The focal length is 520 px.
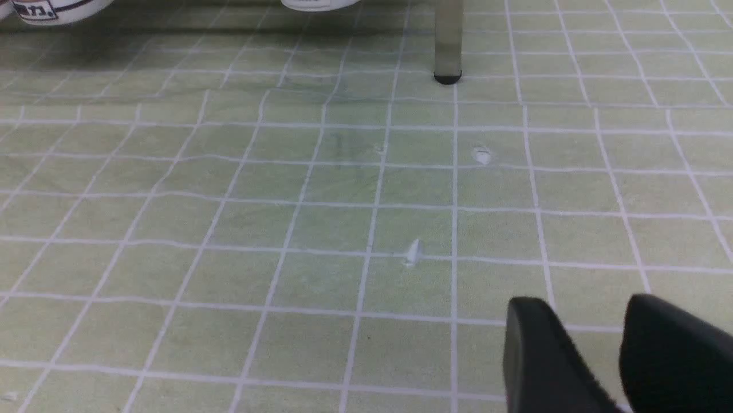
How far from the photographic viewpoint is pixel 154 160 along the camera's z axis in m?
0.369

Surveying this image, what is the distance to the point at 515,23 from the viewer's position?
0.475 m

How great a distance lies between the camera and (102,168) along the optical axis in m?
0.366

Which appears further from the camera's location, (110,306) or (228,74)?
(228,74)

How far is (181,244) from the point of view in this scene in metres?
0.306

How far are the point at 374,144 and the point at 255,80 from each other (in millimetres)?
144

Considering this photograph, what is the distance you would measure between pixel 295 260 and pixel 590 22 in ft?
1.164

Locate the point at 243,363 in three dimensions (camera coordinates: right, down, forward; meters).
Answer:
(-0.059, 0.073, 0.248)

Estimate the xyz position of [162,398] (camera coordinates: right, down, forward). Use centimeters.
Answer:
(-9.4, 8.6, 23.9)

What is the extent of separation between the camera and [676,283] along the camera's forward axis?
26.2 cm

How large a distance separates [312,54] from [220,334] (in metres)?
0.291

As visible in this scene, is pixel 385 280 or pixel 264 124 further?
pixel 264 124

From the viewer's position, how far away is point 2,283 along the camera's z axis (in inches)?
11.60

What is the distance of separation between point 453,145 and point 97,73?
0.335 metres

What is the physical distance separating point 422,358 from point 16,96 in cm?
42.4

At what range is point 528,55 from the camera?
432mm

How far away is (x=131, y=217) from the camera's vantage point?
0.326 metres

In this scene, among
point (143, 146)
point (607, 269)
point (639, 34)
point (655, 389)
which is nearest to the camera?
point (655, 389)

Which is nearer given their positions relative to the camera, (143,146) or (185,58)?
(143,146)

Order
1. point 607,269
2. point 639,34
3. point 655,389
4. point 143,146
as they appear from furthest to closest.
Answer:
point 639,34, point 143,146, point 607,269, point 655,389

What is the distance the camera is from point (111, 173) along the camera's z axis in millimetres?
362

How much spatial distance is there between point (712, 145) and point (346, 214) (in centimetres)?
23.8

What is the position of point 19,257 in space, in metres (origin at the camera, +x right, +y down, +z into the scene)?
(-0.207, 0.028, 0.309)
